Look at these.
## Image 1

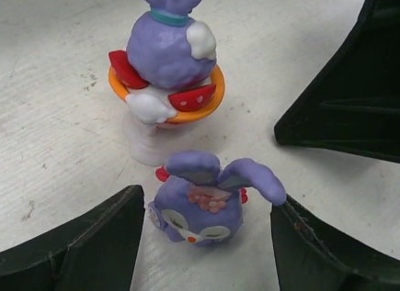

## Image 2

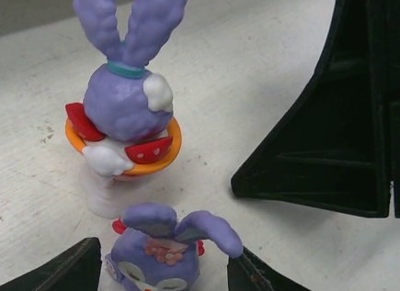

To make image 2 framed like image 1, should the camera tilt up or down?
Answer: down
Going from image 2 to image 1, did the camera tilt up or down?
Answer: down
